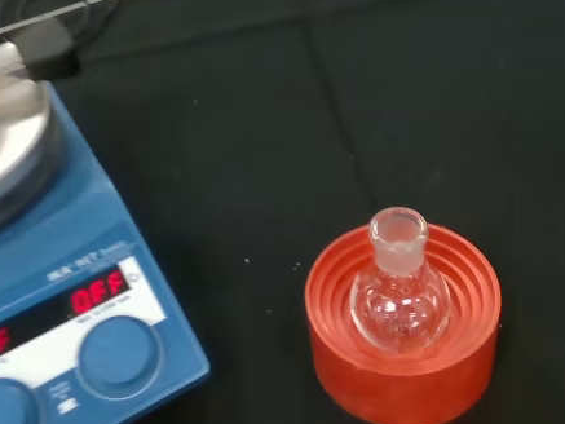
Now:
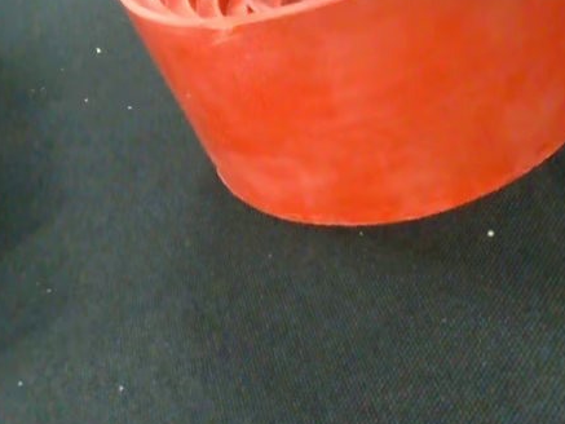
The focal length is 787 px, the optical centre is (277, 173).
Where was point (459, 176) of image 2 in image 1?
[423, 422]
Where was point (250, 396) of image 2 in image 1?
out of view
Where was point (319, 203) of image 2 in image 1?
[366, 415]
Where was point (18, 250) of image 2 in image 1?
[219, 386]
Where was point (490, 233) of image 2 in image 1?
out of view
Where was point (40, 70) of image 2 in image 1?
[213, 262]
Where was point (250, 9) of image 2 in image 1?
[351, 318]
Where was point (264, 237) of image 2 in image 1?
[338, 417]
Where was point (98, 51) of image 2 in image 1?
[247, 261]
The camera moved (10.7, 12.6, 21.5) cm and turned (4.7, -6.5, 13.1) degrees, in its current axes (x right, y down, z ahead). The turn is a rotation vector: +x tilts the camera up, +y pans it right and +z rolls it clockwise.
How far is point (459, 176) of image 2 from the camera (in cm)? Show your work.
Same point in image 1: (423, 422)
Lens distortion: small
Without the rotation = (423, 422) rotated by (-4.7, 6.5, -13.1) degrees = (587, 451)
Parallax in y = 451 - 176 = 275 px
Pixels from centre = 451 - 173 = 278 px
Depth = (focal length * move down - pixels from centre * move ahead) / parallax = (787 * 12.6 - 278 * 21.5) / 275 = (9916.2 - 5977) / 275 = 3939.2 / 275 = 14.3 cm
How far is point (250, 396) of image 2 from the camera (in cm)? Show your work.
Same point in image 1: out of view, so can't triangulate
Depth by eye ≈ 13.6 cm
